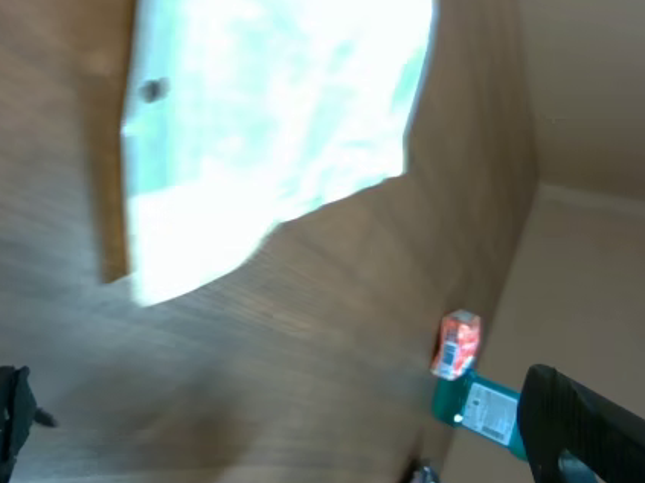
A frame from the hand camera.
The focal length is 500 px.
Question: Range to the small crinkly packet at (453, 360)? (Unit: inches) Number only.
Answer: 21.5

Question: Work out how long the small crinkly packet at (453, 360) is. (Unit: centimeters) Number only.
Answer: 7.9

